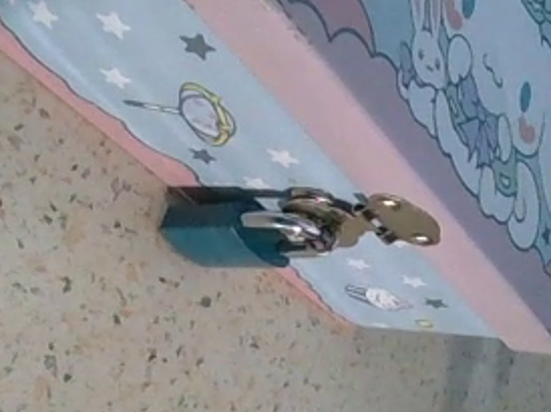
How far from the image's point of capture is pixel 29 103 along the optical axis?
0.173m

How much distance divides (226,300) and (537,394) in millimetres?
232

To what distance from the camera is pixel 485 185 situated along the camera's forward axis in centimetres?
17.8

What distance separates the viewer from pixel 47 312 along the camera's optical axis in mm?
175

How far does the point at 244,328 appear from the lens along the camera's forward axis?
225mm

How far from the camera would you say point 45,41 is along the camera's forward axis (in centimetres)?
15.7

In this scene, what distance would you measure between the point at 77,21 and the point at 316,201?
0.216ft

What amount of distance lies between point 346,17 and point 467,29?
0.046 m

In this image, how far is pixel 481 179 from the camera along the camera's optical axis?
17.6cm

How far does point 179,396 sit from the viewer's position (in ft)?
0.673

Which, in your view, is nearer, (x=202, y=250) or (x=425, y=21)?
(x=425, y=21)

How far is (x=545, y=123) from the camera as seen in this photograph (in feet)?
0.673

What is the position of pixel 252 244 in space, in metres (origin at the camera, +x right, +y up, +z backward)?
(-0.006, -0.009, -0.190)

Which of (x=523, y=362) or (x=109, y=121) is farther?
(x=523, y=362)

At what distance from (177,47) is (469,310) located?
11.1cm

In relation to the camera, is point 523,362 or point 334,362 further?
point 523,362

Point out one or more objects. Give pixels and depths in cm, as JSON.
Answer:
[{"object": "padlock", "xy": [212, 230], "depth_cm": 19.1}]

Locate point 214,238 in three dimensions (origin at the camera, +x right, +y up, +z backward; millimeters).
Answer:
(-15, -8, -193)
